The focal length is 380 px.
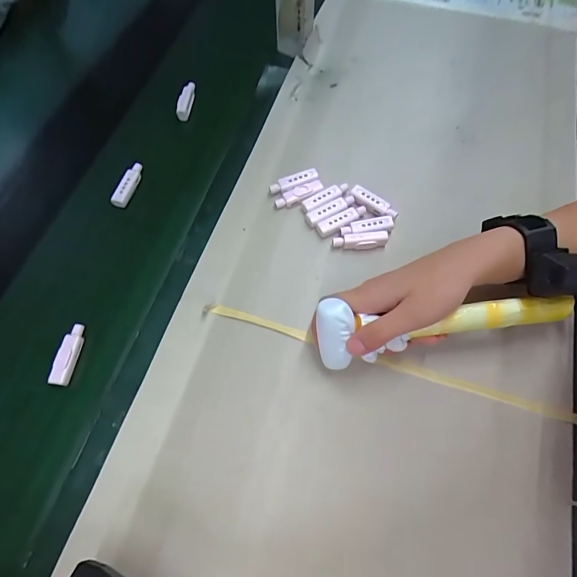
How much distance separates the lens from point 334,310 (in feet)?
0.98

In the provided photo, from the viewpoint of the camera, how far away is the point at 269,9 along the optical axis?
451mm

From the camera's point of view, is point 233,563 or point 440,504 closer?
point 233,563

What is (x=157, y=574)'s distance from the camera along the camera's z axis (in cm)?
27.2

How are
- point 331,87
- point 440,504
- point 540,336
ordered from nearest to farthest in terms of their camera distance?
1. point 440,504
2. point 540,336
3. point 331,87

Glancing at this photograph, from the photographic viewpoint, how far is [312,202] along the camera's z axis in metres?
0.41

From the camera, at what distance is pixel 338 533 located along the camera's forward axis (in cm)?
30.7

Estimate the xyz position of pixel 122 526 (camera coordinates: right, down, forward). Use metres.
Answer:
(-0.124, 0.178, 0.281)

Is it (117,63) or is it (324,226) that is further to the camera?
(117,63)

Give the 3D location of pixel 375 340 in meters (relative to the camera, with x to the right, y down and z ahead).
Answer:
(0.069, 0.041, 0.297)

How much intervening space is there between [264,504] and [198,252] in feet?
0.81

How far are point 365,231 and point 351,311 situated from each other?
0.12 meters

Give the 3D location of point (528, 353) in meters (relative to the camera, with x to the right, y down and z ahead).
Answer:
(0.222, 0.060, 0.347)

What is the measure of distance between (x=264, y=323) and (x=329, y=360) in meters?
0.08

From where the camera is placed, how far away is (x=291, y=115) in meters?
0.52

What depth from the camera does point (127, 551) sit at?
275 millimetres

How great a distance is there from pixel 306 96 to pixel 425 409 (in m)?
0.41

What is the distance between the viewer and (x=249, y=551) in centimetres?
29.3

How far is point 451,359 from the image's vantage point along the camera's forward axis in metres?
0.35

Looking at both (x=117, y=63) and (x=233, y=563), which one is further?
(x=117, y=63)

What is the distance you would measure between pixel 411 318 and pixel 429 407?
102 mm

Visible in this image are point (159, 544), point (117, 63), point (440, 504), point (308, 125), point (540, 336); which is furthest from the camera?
point (117, 63)

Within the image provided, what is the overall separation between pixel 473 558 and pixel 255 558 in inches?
6.75
